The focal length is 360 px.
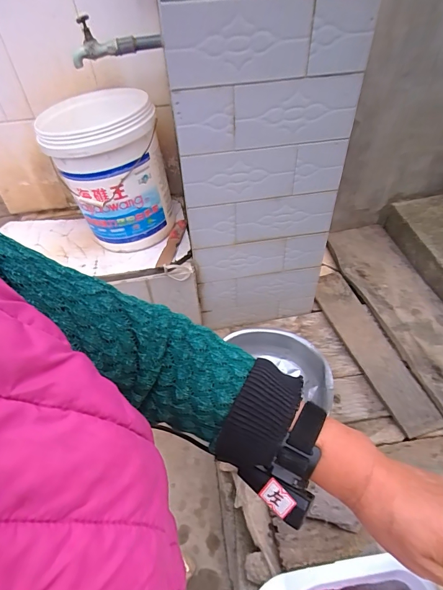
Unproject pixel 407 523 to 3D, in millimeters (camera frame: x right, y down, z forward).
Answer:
(138, 170, 267)

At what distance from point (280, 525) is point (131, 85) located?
1.23 metres

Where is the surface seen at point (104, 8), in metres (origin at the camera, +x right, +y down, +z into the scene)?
(-0.296, -0.726, 0.914)

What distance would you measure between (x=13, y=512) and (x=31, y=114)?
116.6 centimetres

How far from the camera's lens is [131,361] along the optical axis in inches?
11.32

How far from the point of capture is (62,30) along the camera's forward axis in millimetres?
938

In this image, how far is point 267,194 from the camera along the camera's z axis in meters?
0.93

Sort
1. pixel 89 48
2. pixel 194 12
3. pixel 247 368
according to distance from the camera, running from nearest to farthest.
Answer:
pixel 247 368
pixel 194 12
pixel 89 48

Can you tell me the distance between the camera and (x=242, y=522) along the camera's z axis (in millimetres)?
947

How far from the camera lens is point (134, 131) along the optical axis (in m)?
0.87

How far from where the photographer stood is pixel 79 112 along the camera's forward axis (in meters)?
1.05

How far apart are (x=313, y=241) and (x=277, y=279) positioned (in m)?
0.17

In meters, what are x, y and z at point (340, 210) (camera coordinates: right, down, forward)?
(0.486, -0.344, 1.467)

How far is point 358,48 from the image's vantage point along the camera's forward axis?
2.392ft

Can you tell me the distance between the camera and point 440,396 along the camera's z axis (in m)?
1.05

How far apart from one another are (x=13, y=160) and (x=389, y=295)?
1.37 meters

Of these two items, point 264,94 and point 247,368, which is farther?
point 264,94

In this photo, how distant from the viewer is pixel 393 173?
150.0 cm

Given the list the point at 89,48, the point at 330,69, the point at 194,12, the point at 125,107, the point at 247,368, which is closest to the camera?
the point at 247,368

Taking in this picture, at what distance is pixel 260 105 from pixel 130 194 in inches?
15.92

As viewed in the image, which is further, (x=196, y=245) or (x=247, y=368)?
(x=196, y=245)

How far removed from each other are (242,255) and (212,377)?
0.79 meters

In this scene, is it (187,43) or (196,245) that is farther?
(196,245)
